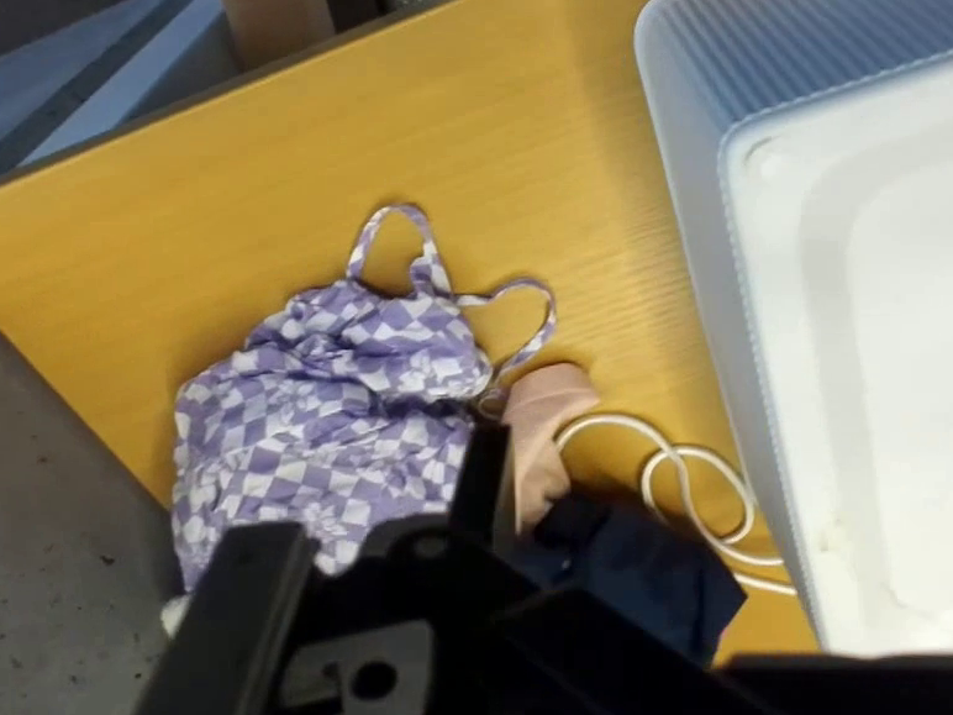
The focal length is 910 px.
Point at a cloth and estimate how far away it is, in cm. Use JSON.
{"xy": [321, 420], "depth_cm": 47.7}
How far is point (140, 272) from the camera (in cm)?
50.5
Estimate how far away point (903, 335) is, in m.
0.386
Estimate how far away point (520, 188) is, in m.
0.493
